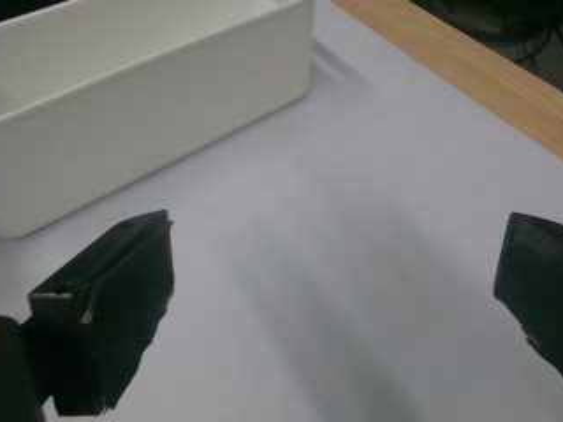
Input: Tell me which of the bin near (101, 132) and the wooden strip near (528, 106) is more distant from the lens.
Output: The wooden strip is more distant.
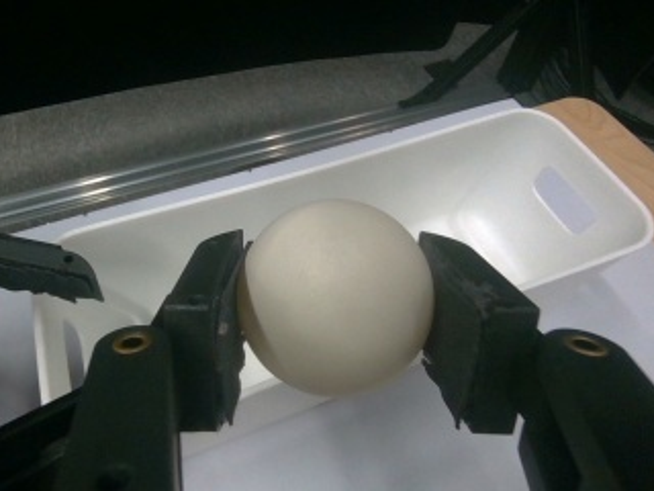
Input: Tell me which of the surface at (278, 211) and the surface at (556, 56) is more distant from the lens.
Output: The surface at (556, 56) is more distant.
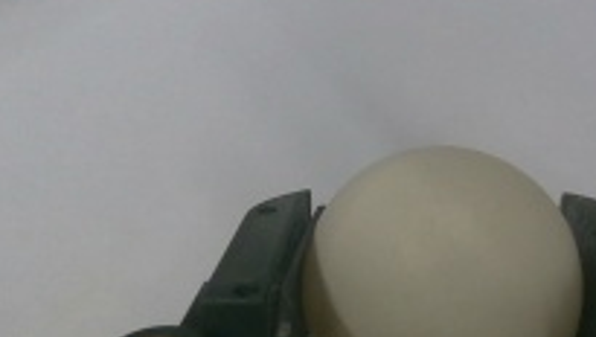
Input: Tell me which of the white table near (47, 155) and the cream ball near (443, 286) is more distant from the lens.
Output: The white table is more distant.
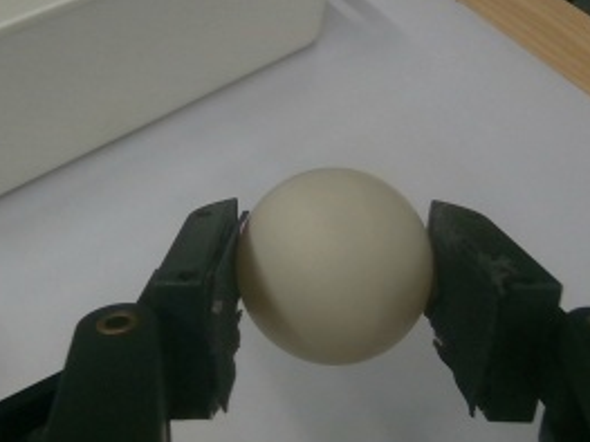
Input: Tell me which of the ping-pong ball near (330, 268) and the surface at (342, 39) is more distant from the lens.
Output: The surface at (342, 39) is more distant.
